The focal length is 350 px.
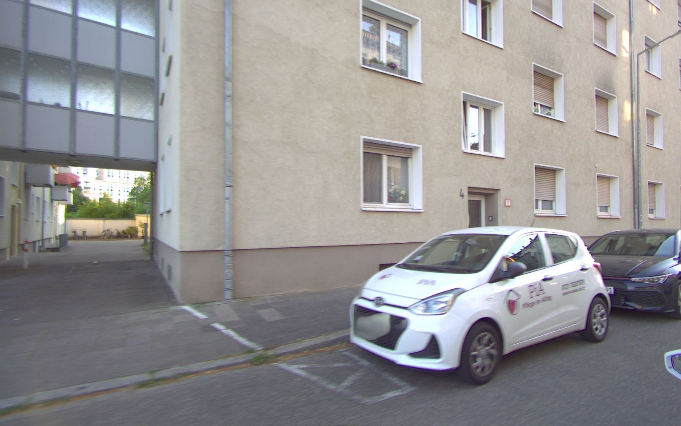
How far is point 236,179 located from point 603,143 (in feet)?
46.2

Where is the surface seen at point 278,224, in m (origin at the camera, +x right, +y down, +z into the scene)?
(-1.24, 0.16, 6.69)

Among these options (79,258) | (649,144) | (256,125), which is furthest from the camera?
(649,144)

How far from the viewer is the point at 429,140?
343 inches

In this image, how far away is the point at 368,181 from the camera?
8.36 meters

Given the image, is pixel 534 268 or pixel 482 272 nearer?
pixel 482 272

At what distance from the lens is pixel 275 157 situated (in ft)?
21.9

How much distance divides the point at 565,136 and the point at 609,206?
169 inches

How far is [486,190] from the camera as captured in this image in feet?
33.8

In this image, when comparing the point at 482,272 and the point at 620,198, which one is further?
the point at 620,198

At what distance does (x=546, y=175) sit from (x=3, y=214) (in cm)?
2037

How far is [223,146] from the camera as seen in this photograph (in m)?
6.12

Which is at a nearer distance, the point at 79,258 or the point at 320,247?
the point at 320,247

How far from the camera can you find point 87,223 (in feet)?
132

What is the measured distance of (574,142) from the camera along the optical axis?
1229cm

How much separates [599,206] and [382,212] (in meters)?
11.1

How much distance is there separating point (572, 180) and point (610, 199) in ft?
10.8

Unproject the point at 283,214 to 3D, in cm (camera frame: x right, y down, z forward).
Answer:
(-116, -3, 676)

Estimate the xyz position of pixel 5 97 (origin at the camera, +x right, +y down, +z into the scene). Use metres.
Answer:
(-9.29, -3.13, 9.61)

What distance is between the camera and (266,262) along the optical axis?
6.57 metres

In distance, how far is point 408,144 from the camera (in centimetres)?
879

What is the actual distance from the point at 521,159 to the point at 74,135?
13.6 meters

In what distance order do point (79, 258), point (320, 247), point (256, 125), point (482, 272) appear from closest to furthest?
1. point (482, 272)
2. point (256, 125)
3. point (320, 247)
4. point (79, 258)
